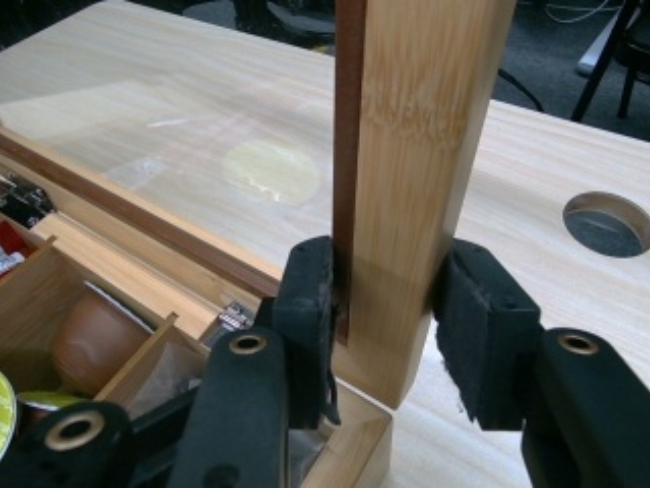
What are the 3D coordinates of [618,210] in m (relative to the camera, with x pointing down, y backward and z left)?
(-0.021, -0.260, -0.180)

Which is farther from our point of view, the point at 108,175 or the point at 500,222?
the point at 108,175

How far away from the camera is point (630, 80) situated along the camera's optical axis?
104.9cm

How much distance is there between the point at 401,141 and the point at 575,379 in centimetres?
4.1

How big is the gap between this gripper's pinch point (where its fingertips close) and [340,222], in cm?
3.1

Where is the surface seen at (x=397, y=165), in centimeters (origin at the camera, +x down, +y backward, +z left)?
(-1.2, -6.8, -1.1)

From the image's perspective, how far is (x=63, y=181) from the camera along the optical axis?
181 mm

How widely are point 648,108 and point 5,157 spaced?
153.3cm

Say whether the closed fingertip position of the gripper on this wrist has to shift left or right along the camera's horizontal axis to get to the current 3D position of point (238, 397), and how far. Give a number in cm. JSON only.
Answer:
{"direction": "left", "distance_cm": 2.5}

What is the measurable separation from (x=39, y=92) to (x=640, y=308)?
1.557 feet

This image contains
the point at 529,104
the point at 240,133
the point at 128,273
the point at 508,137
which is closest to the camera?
the point at 128,273

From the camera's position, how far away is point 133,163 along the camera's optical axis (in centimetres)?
32.1

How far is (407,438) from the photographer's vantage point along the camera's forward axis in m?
0.190

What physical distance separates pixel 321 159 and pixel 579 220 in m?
0.168

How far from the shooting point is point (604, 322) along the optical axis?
211 millimetres

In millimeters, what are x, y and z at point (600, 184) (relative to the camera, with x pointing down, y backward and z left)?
(-38, -267, -173)

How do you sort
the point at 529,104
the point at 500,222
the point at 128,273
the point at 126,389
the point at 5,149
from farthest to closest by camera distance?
1. the point at 529,104
2. the point at 500,222
3. the point at 5,149
4. the point at 128,273
5. the point at 126,389

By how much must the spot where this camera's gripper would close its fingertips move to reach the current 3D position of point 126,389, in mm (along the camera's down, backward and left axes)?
(38, -32, 78)

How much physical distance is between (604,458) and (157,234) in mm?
146

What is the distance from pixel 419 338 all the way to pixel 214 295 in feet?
0.263

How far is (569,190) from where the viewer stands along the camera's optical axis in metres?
0.266

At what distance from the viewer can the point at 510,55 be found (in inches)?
57.19

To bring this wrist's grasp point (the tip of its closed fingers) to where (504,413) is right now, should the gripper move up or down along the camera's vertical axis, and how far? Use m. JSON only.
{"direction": "down", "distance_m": 0.021}

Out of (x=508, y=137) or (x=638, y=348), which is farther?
(x=508, y=137)

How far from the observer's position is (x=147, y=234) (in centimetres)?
16.0

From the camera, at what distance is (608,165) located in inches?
10.85
